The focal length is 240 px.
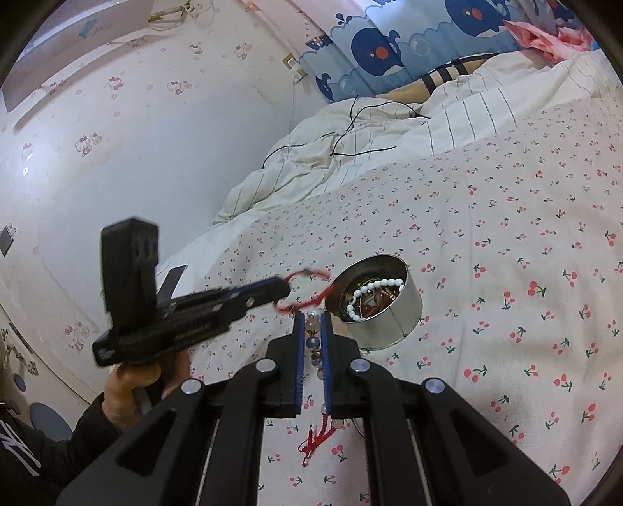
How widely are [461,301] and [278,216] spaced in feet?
1.961

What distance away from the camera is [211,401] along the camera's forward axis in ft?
0.208

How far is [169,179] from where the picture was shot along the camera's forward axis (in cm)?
78.8

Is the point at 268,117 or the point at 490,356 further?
the point at 268,117

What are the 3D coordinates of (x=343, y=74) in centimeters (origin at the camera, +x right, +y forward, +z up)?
(12.7, 78.3, 79.2)

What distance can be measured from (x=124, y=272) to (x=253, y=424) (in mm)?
137

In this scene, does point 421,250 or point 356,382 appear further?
point 421,250

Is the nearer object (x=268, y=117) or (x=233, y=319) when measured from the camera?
(x=233, y=319)

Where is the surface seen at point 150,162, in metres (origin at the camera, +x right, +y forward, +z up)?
(-0.650, 0.735, 0.396)

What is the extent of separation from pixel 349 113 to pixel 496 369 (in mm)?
984

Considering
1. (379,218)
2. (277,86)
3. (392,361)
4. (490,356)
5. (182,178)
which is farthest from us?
(277,86)

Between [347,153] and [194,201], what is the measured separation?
609 mm

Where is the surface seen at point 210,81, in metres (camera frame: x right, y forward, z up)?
(-0.526, 0.886, 0.921)

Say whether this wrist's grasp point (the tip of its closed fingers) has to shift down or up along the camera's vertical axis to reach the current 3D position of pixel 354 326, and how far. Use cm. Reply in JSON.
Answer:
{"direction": "down", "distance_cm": 2.3}

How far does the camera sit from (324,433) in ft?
0.583

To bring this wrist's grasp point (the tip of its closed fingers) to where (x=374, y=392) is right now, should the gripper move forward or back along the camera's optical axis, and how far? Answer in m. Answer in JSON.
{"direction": "back", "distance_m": 0.067}

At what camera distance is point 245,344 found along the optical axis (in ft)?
1.229

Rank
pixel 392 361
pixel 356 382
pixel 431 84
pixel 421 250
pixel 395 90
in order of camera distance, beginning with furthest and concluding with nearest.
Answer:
pixel 395 90 → pixel 431 84 → pixel 421 250 → pixel 392 361 → pixel 356 382

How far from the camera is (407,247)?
0.992ft

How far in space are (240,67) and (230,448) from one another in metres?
1.485

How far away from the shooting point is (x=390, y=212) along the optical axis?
15.15 inches

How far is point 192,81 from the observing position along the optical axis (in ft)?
2.704

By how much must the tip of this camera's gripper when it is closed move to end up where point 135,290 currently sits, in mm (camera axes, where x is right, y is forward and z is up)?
(-122, 0, 17)

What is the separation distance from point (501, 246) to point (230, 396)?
25.2 cm

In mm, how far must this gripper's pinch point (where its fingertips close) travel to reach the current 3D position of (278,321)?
245

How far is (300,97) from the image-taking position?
38.18 inches

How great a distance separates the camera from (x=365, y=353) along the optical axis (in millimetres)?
227
